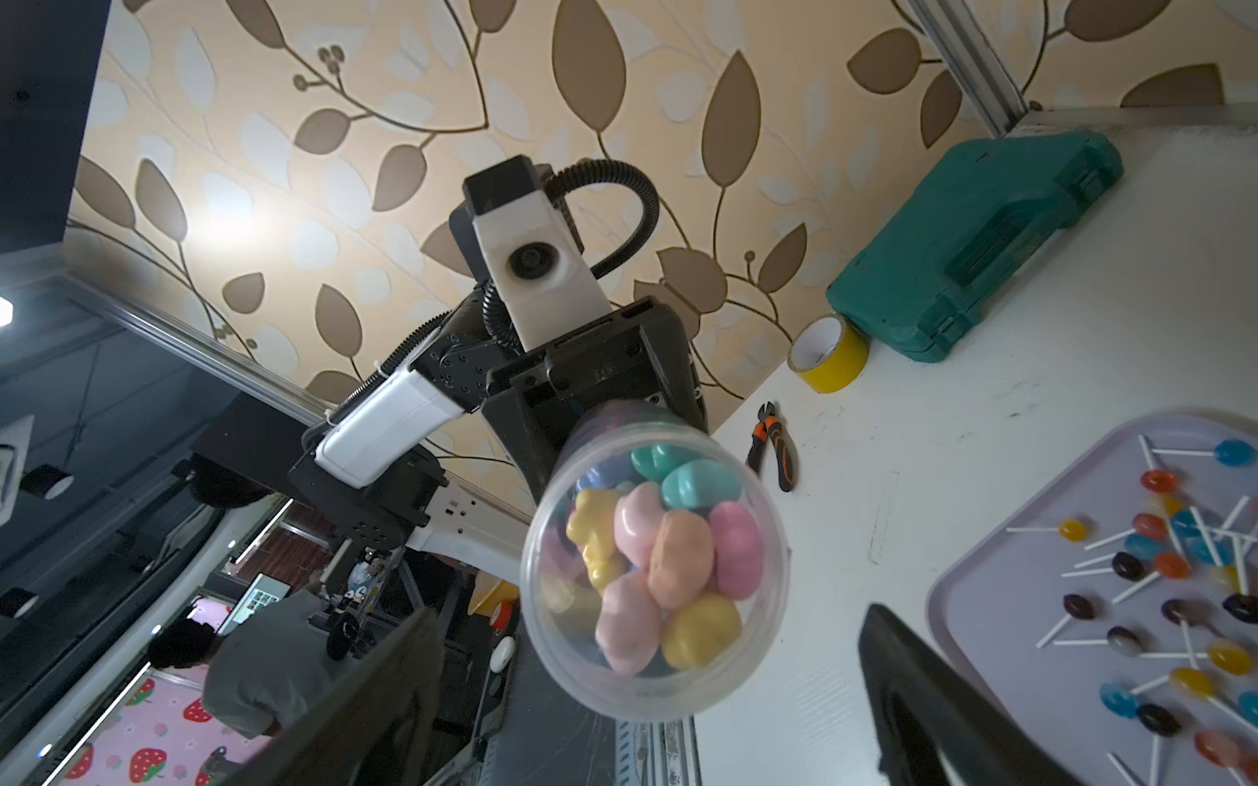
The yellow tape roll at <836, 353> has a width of 9.6 cm.
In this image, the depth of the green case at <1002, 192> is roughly 44.6 cm.
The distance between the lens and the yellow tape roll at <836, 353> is 53.0 cm.
